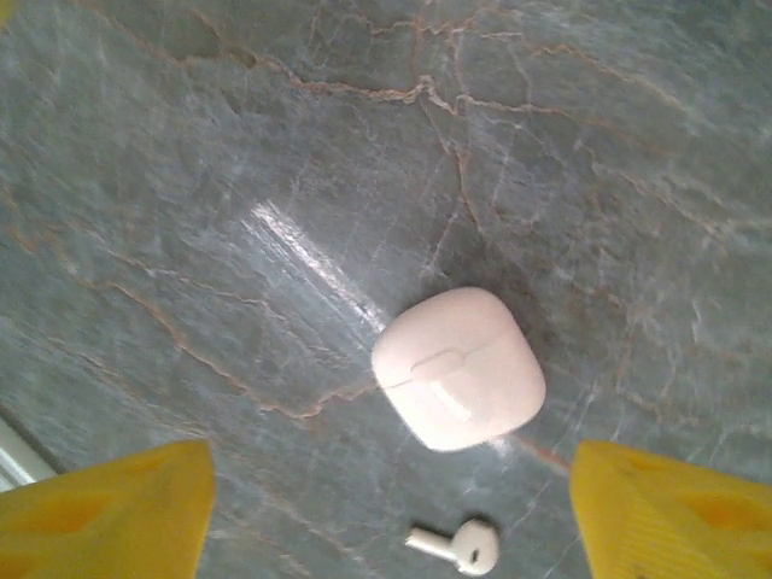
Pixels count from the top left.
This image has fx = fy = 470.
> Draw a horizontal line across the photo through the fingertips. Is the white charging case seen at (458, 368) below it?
No.
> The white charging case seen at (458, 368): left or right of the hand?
Hmm, right.
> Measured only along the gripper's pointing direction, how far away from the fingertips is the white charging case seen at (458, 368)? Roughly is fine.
About 0.04 m, forward only.
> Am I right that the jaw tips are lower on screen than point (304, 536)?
No.
